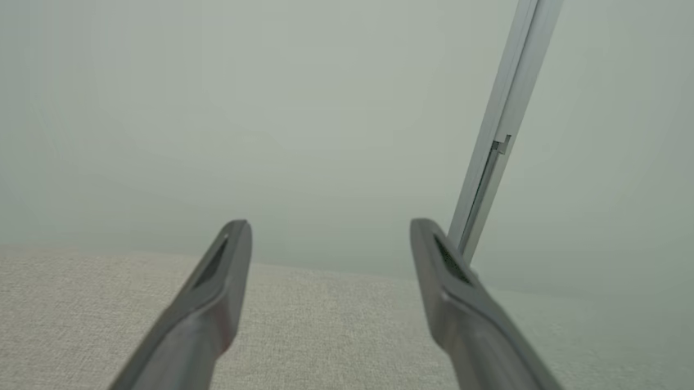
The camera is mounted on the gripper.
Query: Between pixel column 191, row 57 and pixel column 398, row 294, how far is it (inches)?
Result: 18.8 in.
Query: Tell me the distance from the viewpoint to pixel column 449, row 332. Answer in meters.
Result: 0.080 m.
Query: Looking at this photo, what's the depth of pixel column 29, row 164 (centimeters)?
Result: 65.2 cm.
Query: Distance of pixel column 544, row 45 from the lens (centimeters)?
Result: 65.7 cm.
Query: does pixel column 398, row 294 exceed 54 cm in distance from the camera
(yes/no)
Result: No.
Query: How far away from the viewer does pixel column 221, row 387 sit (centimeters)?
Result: 26.3 cm.
